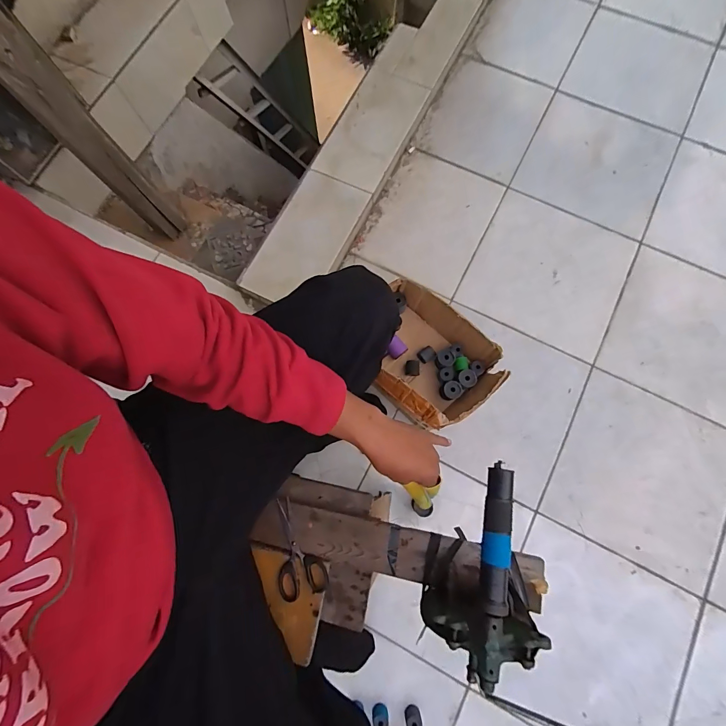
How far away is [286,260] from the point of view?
1.02 metres

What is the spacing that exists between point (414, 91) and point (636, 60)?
0.76 meters

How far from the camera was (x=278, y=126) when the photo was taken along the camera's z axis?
2.18 metres

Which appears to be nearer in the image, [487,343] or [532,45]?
[487,343]

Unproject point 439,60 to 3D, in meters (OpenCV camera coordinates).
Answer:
(0.236, -0.937, 1.118)

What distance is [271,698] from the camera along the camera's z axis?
1.611ft

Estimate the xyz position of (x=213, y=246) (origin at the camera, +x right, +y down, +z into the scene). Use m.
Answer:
(-0.509, -0.397, 1.225)

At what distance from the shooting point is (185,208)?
1280 millimetres

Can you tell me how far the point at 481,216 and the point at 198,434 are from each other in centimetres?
95.6

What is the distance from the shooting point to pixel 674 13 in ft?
3.96

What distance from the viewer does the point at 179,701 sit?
0.47m

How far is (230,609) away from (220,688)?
95 mm

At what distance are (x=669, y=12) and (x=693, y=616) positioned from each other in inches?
71.08

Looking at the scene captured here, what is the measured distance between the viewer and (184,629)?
540mm

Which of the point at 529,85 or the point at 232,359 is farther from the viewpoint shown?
the point at 529,85

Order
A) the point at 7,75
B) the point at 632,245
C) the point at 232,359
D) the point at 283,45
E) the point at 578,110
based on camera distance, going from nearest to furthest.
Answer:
the point at 232,359
the point at 7,75
the point at 632,245
the point at 578,110
the point at 283,45

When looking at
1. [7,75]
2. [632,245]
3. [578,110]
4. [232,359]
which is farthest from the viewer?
[578,110]

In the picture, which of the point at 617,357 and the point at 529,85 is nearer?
the point at 617,357

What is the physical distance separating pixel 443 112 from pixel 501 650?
1309 mm

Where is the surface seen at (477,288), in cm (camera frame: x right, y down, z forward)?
(31.9, -20.8, 100.3)

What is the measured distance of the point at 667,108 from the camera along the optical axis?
3.705 feet

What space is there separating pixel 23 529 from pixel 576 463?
100.4 centimetres

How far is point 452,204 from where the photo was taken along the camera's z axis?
106.5 cm
